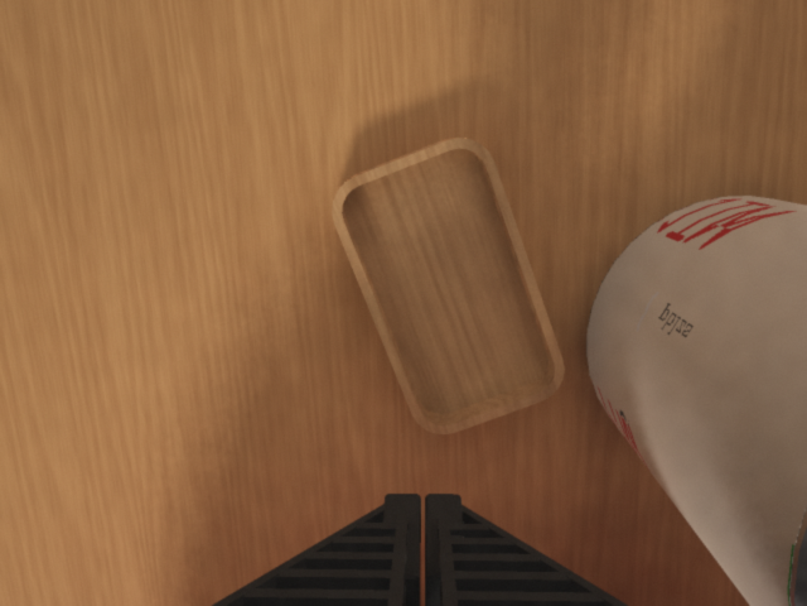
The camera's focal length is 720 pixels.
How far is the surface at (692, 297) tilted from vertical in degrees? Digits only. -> 0
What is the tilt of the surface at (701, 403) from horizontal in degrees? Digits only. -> 90
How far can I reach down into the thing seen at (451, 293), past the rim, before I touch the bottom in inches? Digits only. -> 0.3
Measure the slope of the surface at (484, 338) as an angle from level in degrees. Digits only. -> 0
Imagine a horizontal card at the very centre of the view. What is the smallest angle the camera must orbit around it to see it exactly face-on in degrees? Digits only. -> 14
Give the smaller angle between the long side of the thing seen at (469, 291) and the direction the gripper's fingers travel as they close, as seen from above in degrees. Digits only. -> 69
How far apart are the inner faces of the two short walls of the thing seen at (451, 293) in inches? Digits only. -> 2.6
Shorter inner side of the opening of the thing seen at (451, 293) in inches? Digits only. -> 1.4
